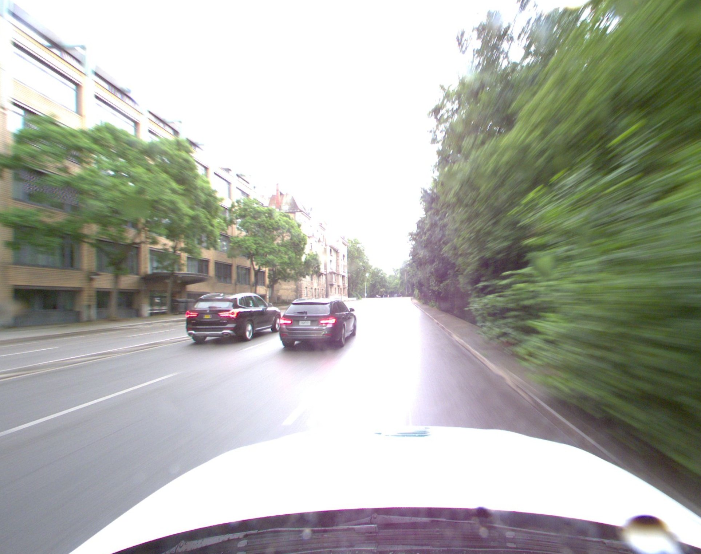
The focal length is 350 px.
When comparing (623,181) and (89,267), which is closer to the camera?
(623,181)

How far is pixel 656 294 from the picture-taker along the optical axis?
2232 millimetres

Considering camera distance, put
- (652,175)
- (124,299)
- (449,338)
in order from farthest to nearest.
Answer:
(124,299)
(449,338)
(652,175)

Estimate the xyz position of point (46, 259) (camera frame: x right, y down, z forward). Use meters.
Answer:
(-21.55, -1.11, 28.74)

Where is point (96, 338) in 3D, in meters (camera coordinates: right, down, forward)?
(-10.36, 2.59, 16.14)

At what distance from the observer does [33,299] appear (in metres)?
28.7

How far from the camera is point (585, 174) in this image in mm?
3736

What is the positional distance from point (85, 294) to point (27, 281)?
13.6ft

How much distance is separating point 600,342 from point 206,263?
50531mm

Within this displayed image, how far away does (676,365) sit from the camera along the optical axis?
2068mm

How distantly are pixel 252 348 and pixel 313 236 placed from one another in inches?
2643

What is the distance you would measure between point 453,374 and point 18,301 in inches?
1260

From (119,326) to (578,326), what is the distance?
87.6 feet

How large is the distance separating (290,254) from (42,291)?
25.4 m

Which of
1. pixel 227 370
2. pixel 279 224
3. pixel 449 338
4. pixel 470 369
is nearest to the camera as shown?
pixel 470 369

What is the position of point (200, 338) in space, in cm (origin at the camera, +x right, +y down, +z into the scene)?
(-437, 183, 1118)

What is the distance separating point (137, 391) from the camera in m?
6.10

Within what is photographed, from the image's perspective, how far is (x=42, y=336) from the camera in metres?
19.4

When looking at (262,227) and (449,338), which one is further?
(262,227)

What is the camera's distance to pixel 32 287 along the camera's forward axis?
27.4 m

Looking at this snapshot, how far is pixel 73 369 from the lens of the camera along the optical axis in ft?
28.0

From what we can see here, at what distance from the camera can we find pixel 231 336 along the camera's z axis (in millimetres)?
11494
